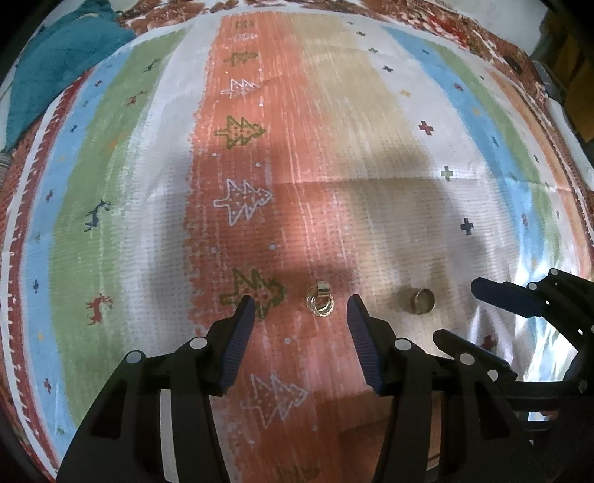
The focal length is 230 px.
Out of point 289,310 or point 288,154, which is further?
point 288,154

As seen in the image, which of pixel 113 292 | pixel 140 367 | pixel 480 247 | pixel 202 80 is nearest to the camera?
pixel 140 367

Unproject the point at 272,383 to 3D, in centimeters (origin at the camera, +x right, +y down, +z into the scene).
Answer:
(-1.8, 8.7, 12.4)

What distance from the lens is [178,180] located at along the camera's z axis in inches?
6.11

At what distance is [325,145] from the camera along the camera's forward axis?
0.178 metres

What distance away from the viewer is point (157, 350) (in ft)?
0.400

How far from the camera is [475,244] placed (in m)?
0.167

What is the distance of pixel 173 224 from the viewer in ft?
0.479

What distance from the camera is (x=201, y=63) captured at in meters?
0.198

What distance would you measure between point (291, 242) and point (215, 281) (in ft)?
0.186

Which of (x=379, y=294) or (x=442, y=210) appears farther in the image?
(x=442, y=210)

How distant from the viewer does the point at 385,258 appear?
158 mm

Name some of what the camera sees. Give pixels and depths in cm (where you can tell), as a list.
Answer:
- gold earring (319, 304): 14.3 cm
- rug (371, 111): 19.5 cm
- ring (421, 301)

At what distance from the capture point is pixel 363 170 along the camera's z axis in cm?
17.5

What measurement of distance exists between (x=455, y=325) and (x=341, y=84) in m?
0.262

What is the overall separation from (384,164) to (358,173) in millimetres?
29

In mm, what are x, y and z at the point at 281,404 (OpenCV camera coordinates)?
(-13, 101, 120)

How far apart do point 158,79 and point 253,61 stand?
0.125 meters
